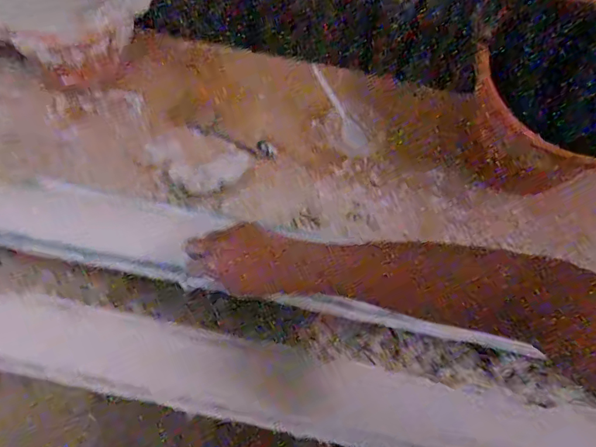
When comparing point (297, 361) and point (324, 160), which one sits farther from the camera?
point (324, 160)

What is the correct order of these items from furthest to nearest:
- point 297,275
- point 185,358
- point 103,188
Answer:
point 103,188, point 297,275, point 185,358

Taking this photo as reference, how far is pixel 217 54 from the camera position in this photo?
83.7 cm

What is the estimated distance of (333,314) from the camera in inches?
26.67

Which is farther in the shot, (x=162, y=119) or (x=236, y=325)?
(x=162, y=119)

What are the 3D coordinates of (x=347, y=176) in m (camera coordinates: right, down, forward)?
(0.086, -0.081, 0.802)

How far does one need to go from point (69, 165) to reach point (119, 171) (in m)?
0.09

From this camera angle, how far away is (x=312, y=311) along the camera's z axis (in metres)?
0.67

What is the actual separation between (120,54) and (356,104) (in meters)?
0.41

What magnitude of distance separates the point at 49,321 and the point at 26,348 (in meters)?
0.04

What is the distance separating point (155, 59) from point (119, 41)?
0.216ft

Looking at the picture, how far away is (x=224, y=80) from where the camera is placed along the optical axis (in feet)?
2.77

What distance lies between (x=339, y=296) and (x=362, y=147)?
0.27m

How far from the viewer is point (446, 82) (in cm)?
69.7

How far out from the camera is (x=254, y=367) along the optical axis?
2.087ft

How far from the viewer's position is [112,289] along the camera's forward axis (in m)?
0.66

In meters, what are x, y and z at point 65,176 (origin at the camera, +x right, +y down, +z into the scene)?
(-0.390, -0.079, 0.778)

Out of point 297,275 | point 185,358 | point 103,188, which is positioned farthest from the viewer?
point 103,188

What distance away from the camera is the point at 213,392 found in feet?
2.00

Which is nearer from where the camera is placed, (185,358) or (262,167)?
(185,358)

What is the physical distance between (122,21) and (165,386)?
0.59 m

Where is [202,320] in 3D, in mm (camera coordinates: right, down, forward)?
(-132, 133, 637)

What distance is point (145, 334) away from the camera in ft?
2.04
